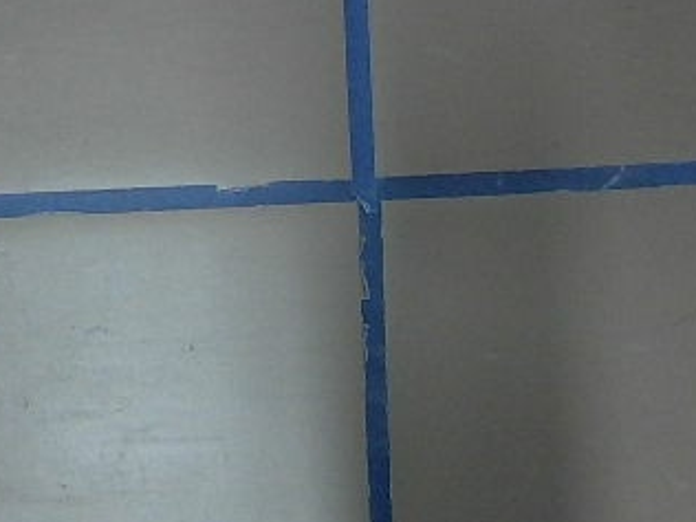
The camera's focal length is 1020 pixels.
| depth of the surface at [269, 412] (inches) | 17.2 |
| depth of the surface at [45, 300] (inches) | 16.8 |
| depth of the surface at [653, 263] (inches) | 17.2 |
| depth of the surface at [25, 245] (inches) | 16.7 |
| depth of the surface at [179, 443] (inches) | 17.2 |
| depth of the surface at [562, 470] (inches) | 17.5 |
